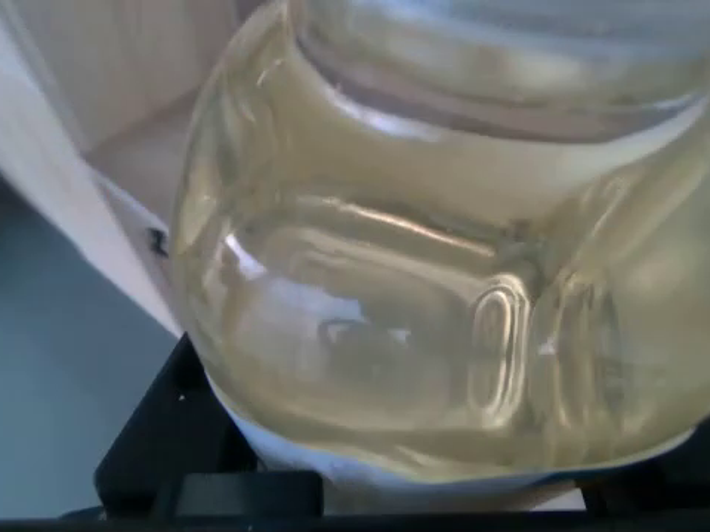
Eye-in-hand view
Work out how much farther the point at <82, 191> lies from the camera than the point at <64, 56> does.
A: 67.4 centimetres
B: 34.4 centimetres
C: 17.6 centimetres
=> C
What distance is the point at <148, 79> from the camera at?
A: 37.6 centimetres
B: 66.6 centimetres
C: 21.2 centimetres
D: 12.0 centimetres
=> B
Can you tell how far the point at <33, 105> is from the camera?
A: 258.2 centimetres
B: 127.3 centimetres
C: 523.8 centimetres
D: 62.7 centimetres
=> D
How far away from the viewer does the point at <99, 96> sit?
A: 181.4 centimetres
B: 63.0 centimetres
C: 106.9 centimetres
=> B
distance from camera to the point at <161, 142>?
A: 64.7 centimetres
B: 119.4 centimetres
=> A
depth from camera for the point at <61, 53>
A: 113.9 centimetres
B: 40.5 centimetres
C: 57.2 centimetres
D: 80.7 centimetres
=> C
